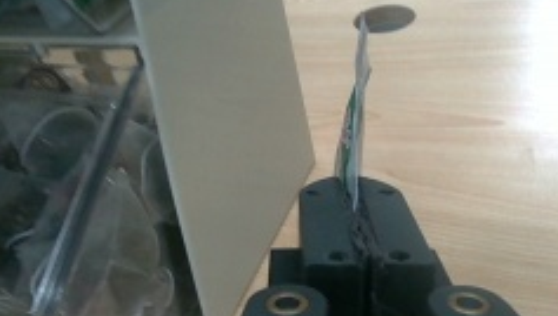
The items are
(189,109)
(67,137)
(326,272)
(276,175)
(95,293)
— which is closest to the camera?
(326,272)

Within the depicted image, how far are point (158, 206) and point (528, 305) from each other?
15.3 centimetres

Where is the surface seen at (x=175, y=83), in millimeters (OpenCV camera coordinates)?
(-35, -25, 177)

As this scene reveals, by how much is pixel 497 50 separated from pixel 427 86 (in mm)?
61

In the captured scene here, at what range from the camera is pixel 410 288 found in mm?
75

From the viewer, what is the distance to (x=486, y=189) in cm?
25.4

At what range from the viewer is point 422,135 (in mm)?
298

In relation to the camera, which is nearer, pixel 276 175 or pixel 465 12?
pixel 276 175

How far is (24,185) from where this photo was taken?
21.9 cm

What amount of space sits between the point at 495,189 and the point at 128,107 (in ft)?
0.599

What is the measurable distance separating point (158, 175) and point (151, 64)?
5.0 cm

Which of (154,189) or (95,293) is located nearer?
(95,293)

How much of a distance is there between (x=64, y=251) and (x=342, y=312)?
0.331 ft

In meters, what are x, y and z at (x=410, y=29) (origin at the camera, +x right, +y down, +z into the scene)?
(0.102, -0.099, 0.398)

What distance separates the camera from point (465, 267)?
0.221 m

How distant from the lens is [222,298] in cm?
21.9

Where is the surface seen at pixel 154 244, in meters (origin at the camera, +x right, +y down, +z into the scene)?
(-0.047, 0.032, 0.193)

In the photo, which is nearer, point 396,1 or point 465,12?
point 465,12

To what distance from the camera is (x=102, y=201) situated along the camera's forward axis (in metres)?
0.176

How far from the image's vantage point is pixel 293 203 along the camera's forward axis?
277 millimetres

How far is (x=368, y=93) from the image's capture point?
1.131 ft

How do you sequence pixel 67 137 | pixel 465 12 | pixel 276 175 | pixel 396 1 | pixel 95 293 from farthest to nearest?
pixel 396 1 > pixel 465 12 > pixel 276 175 > pixel 67 137 > pixel 95 293

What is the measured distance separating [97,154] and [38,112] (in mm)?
90
